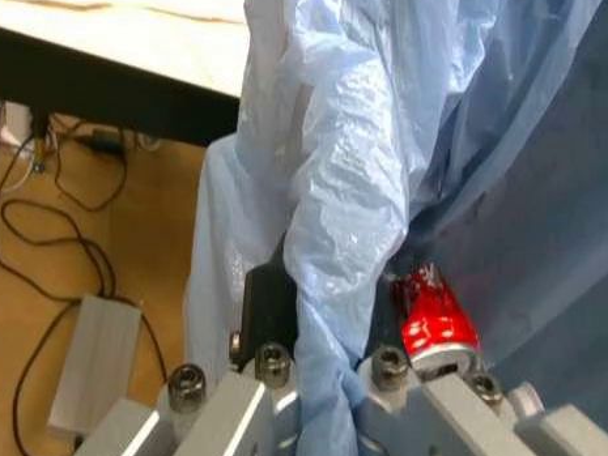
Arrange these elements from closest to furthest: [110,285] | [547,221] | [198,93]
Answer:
[547,221]
[198,93]
[110,285]

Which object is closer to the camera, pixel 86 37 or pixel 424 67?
pixel 424 67

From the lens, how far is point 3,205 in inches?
39.93

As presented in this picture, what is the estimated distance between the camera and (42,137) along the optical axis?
43.81 inches

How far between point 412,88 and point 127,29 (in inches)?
7.82

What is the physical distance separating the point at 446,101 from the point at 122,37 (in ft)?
0.655

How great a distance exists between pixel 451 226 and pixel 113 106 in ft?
0.668

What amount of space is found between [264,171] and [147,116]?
14.9cm

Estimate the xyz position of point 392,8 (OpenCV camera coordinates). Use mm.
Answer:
(27, -50, 133)

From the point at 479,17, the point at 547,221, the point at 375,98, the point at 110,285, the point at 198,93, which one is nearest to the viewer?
the point at 375,98

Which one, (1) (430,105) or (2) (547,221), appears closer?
(1) (430,105)

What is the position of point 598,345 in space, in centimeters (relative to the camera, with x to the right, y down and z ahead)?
(13.9, 4.2, 20.9)

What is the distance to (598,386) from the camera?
209 millimetres

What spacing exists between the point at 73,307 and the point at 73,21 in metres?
0.862

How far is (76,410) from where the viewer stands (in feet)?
2.647

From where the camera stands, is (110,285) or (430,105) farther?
(110,285)

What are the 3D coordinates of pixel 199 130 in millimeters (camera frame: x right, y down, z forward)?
(-69, -48, 277)

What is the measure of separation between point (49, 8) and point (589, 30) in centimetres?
27.0

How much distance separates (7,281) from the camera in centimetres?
92.0

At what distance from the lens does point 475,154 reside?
193 millimetres

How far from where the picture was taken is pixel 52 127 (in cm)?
121.1

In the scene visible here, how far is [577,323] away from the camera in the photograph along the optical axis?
8.38 inches

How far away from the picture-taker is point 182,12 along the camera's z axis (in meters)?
0.295
